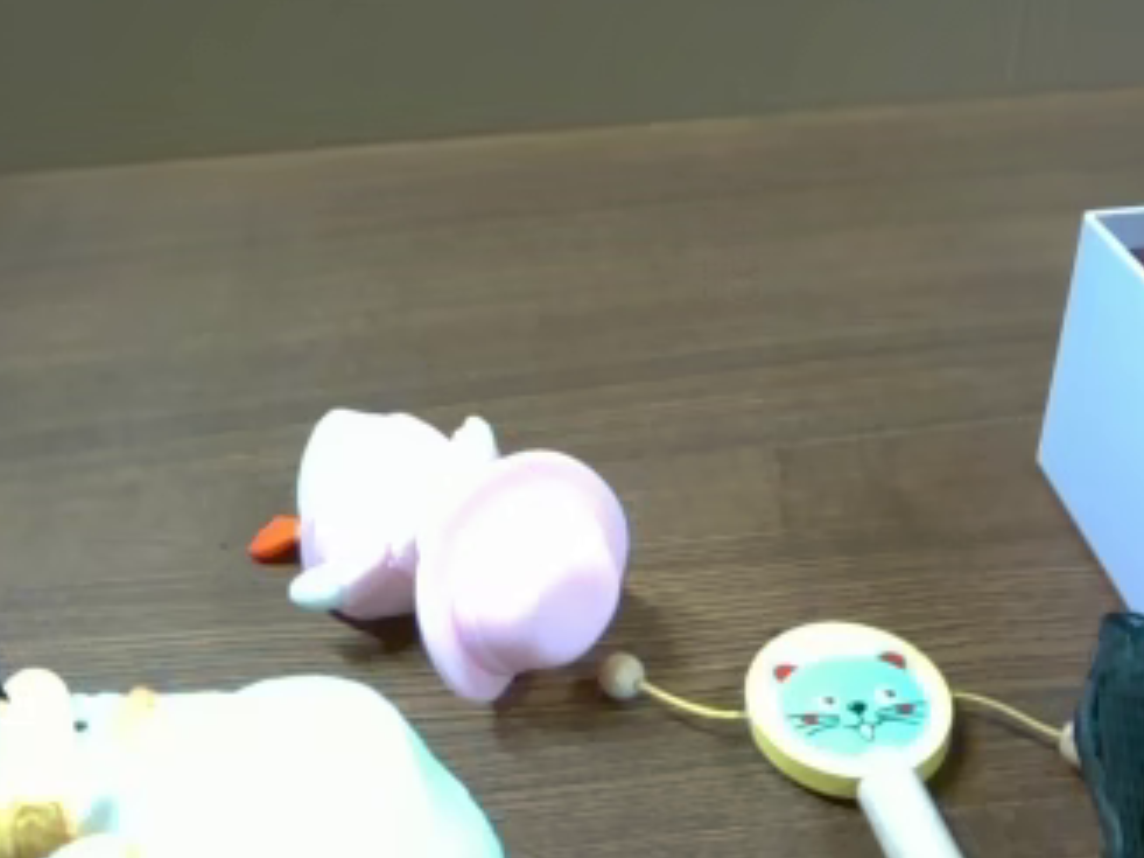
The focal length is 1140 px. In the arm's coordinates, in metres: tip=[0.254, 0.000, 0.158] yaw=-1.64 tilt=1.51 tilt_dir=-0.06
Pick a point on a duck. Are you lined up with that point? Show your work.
Duck: at (526, 569)
Going straight down, the gripper lands: below the image
Error right in the image ≈ -0.012 m
Error up in the image ≈ 0.138 m
Image right, in the arm's axes = (cos(yaw), sin(yaw)) = (cos(-1.64), sin(-1.64)) = (-0.069, -0.998)
Image up, in the arm's axes = (-sin(yaw), cos(yaw)) = (0.998, -0.069)
Move = error right · image right + error up · image up = -0.012 · (-0.069, -0.998) + 0.138 · (0.998, -0.069) = (0.139, 0.002) m
New position = tip + move = (0.254, 0.000) + (0.139, 0.002) = (0.393, 0.002) m
Distance to move = √(0.139² + 0.002²) = 0.139 m
Lined up (within 0.02 m)? 0.139 ≥ 0.02, so no
